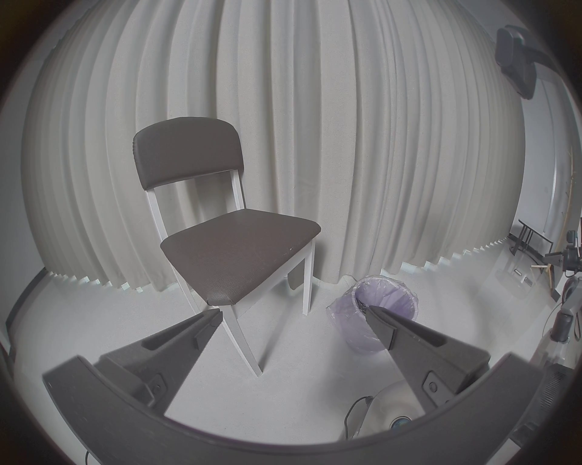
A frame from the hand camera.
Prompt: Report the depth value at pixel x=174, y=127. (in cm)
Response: ~35 centimetres

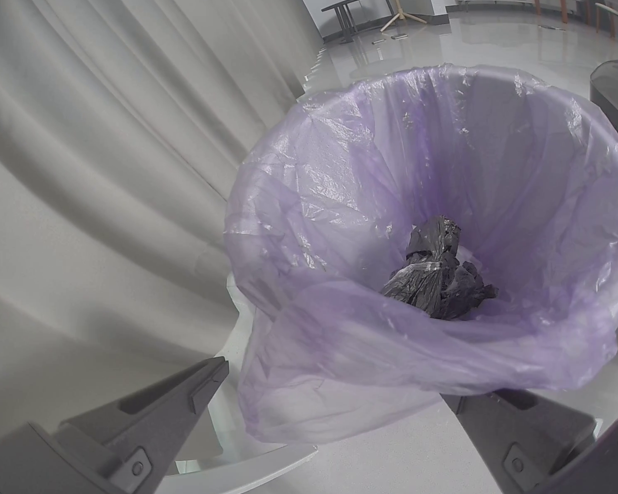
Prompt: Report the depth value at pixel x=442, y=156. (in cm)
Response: ~18 centimetres

